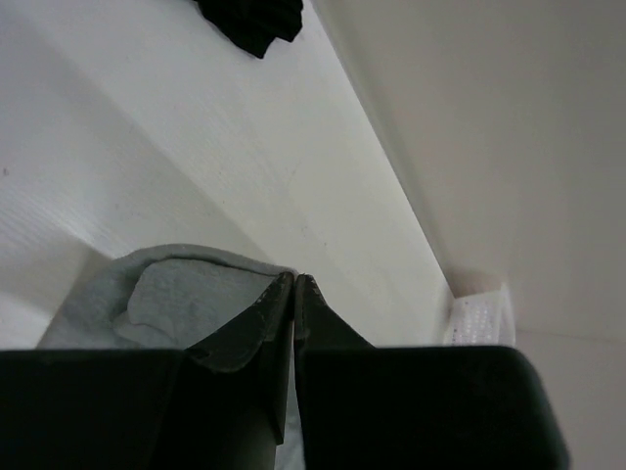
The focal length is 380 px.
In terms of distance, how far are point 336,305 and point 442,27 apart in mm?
329

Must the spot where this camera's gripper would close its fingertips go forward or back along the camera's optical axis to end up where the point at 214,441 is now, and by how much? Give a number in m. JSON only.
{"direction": "back", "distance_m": 0.107}

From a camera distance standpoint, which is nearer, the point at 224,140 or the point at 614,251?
the point at 224,140

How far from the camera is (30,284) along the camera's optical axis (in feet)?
0.674

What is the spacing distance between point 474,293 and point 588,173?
400mm

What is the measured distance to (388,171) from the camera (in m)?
0.577

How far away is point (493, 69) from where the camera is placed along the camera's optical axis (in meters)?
0.422

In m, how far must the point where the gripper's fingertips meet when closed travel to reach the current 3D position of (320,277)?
0.279

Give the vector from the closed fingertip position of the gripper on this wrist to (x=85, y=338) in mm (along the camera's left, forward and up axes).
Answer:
(127, 77, -42)

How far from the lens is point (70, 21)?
0.726ft

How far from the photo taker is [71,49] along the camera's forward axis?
0.222m

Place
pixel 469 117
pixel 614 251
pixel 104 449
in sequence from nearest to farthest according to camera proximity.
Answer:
pixel 104 449
pixel 469 117
pixel 614 251

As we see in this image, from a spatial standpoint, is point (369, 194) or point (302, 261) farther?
point (369, 194)

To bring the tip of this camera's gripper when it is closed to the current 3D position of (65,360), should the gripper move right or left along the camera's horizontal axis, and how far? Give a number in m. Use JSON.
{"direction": "left", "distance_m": 0.017}

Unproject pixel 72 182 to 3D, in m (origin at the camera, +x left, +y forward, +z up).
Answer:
(0.137, 0.222, 0.034)

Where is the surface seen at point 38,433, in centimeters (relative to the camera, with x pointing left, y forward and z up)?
(2.1, 3.0, -1.5)

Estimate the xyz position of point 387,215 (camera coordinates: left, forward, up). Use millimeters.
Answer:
(-123, 573, 37)

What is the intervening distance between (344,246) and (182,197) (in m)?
0.236

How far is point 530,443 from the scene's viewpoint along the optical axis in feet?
0.095

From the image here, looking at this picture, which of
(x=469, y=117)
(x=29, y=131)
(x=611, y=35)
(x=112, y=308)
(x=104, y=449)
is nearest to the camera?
(x=104, y=449)

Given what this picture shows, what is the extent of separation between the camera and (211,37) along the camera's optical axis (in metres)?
0.304

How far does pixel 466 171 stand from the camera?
1.837 ft

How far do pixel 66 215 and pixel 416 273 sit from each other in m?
0.562

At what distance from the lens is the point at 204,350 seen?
0.250ft

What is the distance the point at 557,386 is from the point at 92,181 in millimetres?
968

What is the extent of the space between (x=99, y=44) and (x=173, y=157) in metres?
0.081
